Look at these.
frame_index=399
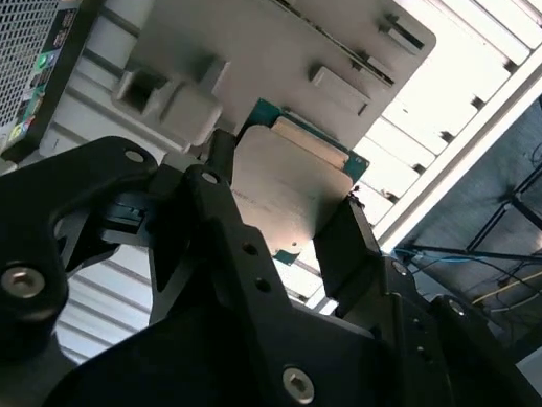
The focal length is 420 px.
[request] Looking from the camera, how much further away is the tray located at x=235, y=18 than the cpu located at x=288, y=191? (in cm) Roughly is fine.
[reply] 20
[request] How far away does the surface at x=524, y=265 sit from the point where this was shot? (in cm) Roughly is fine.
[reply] 149
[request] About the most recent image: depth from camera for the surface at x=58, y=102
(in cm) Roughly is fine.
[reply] 36
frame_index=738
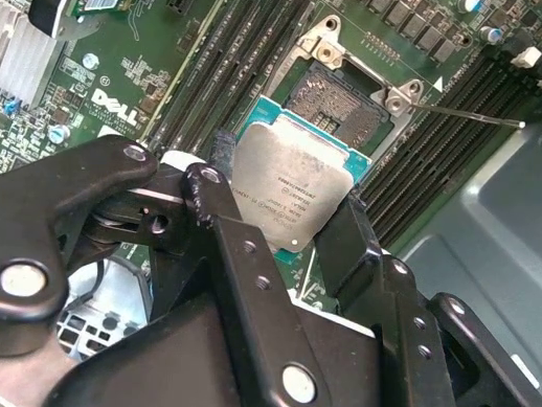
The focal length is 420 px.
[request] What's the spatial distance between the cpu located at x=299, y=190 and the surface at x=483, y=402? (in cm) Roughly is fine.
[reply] 8
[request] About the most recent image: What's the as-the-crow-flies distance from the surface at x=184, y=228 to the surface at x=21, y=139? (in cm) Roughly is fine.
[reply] 18
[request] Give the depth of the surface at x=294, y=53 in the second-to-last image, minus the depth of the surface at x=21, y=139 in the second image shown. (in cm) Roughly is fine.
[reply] 13
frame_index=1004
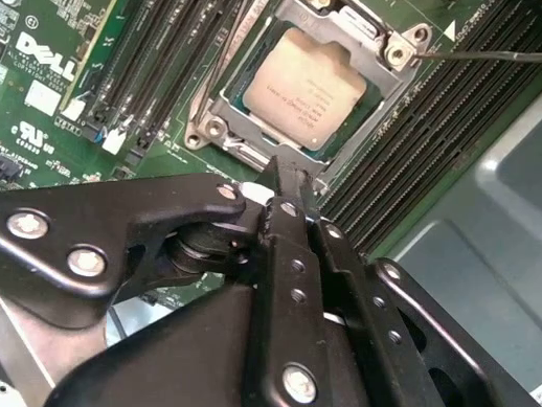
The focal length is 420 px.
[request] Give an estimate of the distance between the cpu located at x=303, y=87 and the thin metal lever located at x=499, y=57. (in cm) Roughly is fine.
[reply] 7
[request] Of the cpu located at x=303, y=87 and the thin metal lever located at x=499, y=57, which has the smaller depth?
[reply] thin metal lever
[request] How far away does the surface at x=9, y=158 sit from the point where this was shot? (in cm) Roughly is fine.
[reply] 20
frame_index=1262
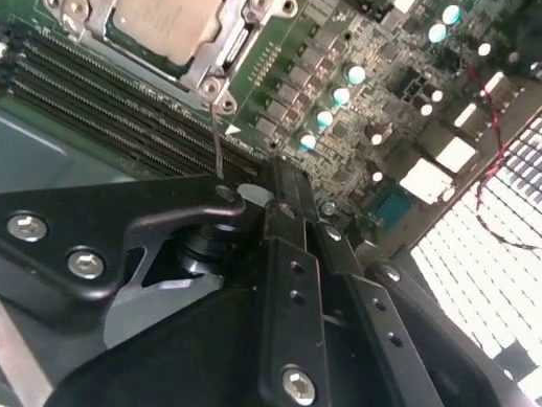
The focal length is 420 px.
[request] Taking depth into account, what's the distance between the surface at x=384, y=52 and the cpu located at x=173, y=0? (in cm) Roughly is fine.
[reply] 11
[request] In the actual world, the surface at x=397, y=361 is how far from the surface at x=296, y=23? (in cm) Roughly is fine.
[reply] 17
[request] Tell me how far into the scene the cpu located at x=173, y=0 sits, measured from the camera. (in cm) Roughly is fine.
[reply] 19
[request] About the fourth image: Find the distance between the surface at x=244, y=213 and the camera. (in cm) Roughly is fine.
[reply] 11
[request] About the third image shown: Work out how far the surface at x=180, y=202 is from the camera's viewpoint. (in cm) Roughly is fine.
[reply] 10
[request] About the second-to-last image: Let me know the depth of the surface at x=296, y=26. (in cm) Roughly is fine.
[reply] 17
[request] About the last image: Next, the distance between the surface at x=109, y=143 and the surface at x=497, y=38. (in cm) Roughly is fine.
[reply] 21
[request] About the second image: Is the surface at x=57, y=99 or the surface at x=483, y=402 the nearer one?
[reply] surface at x=483, y=402
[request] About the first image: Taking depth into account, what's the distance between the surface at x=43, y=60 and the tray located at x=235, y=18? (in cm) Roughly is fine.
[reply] 16
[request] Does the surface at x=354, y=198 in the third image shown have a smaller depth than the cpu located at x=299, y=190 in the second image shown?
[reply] Nope.
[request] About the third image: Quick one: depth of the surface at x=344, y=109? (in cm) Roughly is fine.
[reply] 19
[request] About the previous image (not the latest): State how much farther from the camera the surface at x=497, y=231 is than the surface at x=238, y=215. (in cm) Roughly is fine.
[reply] 6
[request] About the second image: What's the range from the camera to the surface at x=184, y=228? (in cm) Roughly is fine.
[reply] 11
